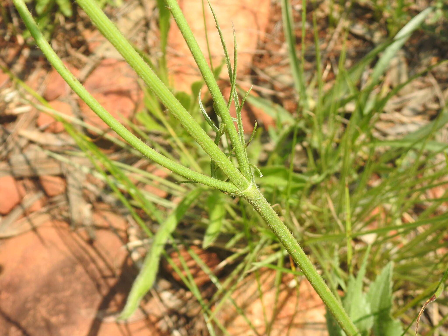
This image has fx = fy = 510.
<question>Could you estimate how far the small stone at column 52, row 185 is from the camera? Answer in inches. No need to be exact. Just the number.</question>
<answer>11</answer>
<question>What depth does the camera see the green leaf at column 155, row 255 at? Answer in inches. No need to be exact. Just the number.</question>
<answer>8</answer>
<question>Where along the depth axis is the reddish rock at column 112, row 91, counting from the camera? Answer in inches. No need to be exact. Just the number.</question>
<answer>11</answer>
